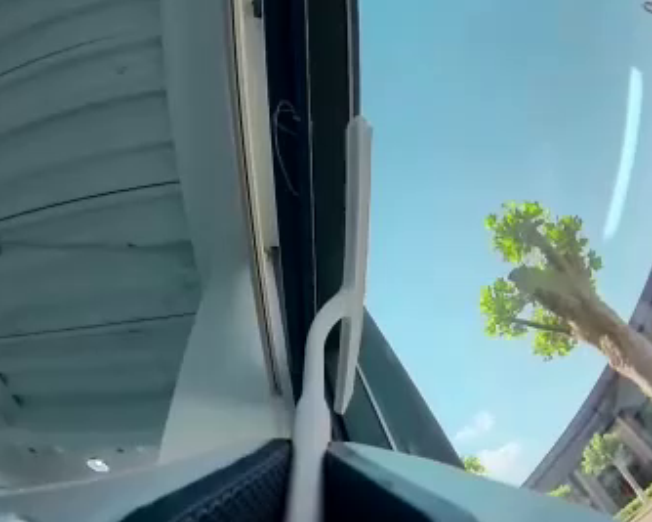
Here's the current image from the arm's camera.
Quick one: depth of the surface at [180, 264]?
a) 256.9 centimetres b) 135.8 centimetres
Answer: b
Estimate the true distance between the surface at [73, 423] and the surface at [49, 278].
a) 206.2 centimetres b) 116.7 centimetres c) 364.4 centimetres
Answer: b
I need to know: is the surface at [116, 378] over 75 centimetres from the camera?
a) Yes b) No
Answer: a
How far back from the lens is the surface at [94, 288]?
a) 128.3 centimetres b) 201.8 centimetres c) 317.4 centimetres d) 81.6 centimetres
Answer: a
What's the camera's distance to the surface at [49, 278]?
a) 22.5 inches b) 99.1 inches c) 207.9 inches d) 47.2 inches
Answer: d
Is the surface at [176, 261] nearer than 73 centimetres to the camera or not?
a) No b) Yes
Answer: a
